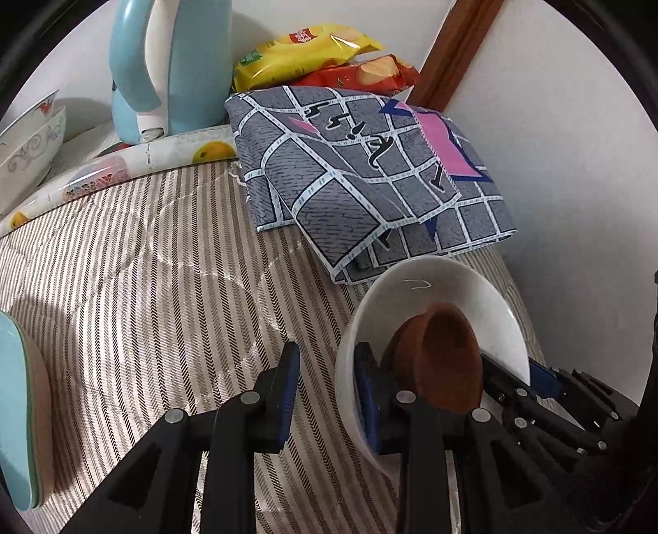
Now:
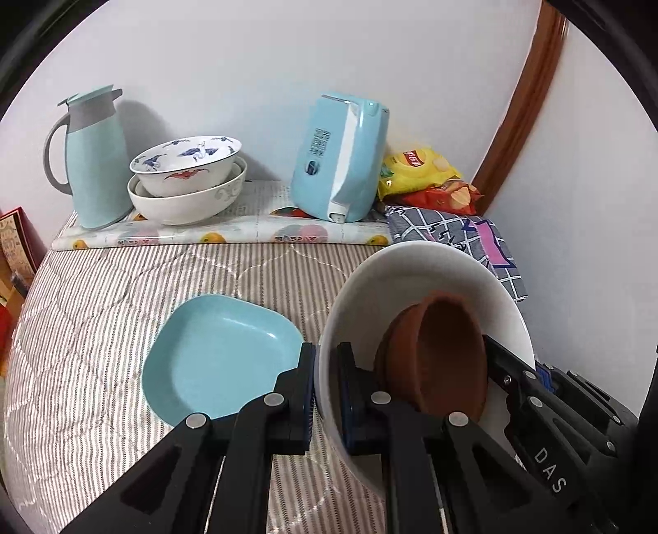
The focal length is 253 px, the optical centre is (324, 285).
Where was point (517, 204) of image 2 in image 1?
[485, 102]
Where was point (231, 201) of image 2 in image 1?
[37, 165]
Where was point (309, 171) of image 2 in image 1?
[114, 87]
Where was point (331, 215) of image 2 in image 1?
[143, 133]
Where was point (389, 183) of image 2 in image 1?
[256, 70]
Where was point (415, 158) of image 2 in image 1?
[305, 34]
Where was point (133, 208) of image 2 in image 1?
out of view
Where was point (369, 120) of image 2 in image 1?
out of view
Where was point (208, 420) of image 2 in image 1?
on the gripper
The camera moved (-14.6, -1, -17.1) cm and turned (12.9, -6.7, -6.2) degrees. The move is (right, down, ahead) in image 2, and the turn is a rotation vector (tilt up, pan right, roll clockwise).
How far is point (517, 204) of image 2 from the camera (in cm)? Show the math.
Same point in image 1: (485, 102)
Lens distortion: too large to triangulate
Depth by eye ≈ 47.6 cm
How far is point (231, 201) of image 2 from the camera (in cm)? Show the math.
Same point in image 1: (37, 165)
Lens distortion: too large to triangulate
Depth by eye ≈ 33.3 cm
